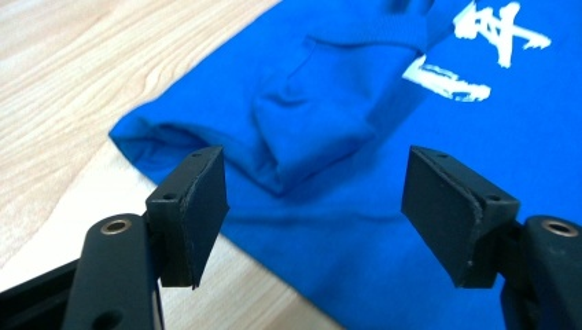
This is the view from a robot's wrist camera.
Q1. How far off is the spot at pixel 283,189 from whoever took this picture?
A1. 13.5 cm.

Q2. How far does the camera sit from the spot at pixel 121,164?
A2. I'd say 15.1 cm.

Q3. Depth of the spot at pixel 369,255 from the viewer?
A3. Its depth is about 12.9 cm.

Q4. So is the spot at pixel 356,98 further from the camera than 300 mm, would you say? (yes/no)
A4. No.

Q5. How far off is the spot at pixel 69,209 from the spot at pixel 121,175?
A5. Best guess: 2.7 cm.

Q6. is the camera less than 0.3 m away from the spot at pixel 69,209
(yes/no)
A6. Yes.

